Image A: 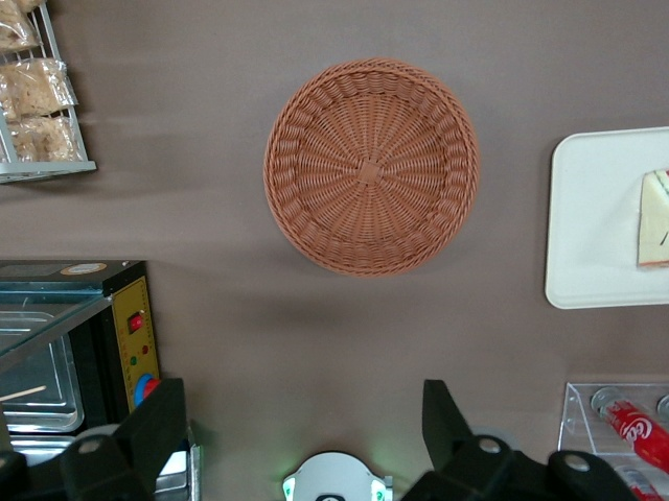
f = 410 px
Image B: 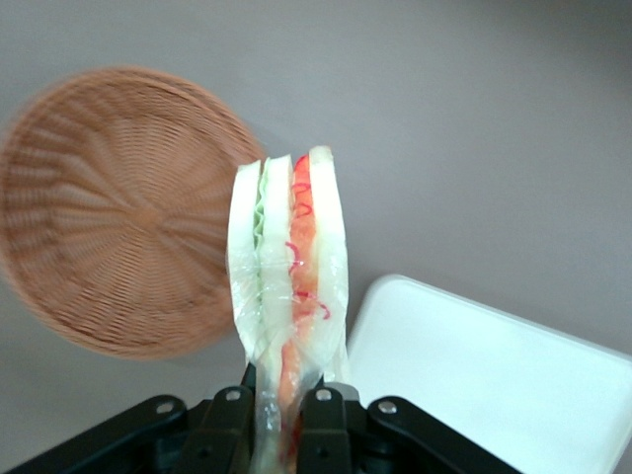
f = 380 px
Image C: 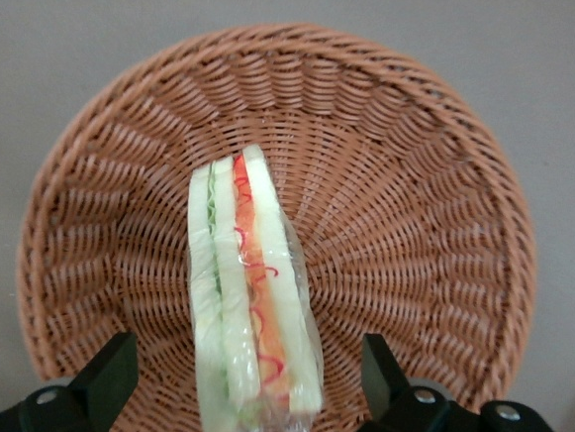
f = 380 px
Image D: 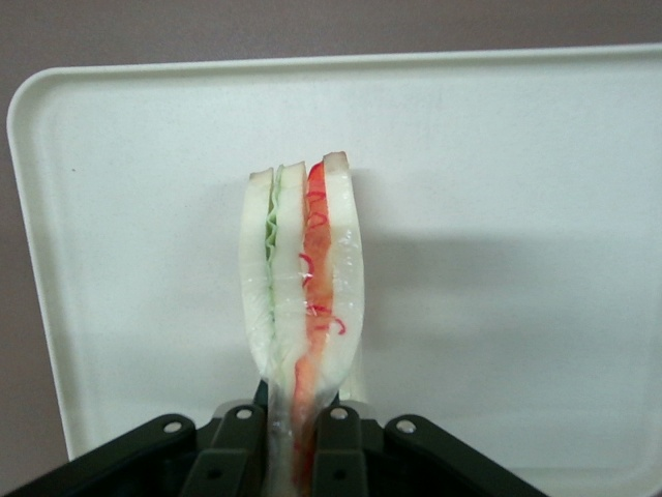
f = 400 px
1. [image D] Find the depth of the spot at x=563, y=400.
24.9 cm
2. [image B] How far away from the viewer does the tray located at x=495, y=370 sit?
46.8 cm
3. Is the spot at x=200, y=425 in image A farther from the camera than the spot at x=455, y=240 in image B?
Yep
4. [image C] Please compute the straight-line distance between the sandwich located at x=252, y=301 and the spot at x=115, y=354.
5.8 cm
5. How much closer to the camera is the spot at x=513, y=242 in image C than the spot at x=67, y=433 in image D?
5.0 cm
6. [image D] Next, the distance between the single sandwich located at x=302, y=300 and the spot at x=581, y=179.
17.9 cm
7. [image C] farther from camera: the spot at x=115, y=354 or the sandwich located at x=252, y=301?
The sandwich located at x=252, y=301
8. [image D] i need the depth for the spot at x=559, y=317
23.8 cm
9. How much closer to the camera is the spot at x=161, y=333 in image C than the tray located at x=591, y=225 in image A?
34.3 cm
